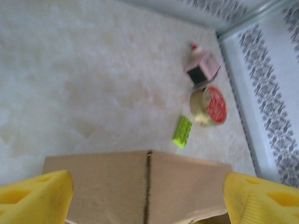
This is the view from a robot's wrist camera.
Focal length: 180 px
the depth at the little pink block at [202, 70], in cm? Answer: 41.9 centimeters
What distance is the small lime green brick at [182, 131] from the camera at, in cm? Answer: 38.7 centimeters
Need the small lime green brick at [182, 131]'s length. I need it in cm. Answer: 6.7 centimeters
